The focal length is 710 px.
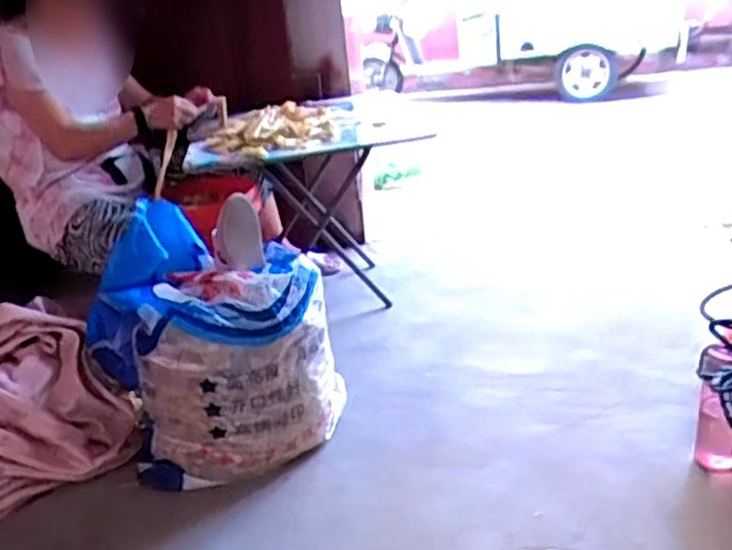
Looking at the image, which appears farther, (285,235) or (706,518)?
(285,235)

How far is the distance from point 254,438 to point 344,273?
82.9 cm

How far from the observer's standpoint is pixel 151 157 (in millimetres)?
2006

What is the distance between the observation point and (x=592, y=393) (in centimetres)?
147.5

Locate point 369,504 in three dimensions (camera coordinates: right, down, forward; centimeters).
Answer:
(0.6, 39.0, 120.7)

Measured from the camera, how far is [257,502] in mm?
1250

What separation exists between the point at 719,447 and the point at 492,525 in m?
0.433

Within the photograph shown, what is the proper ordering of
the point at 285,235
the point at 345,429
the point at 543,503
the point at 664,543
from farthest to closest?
1. the point at 285,235
2. the point at 345,429
3. the point at 543,503
4. the point at 664,543

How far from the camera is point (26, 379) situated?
1482 mm

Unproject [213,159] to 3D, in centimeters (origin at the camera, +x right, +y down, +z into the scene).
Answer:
(-34.9, -26.5, 163.0)

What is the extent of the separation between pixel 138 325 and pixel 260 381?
0.229 meters

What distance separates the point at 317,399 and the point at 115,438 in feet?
1.425

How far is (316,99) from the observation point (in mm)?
2075

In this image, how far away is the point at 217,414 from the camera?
125.0cm

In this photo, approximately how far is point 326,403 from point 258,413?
0.536 ft

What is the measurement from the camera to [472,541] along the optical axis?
44.55 inches

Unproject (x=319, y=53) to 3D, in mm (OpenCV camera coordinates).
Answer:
(-146, -689, 2220)

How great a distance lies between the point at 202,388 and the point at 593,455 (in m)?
0.719

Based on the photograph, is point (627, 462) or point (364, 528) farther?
point (627, 462)

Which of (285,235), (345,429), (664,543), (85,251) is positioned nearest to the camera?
(664,543)

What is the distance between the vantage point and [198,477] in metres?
1.305

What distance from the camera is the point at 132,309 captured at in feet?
4.024
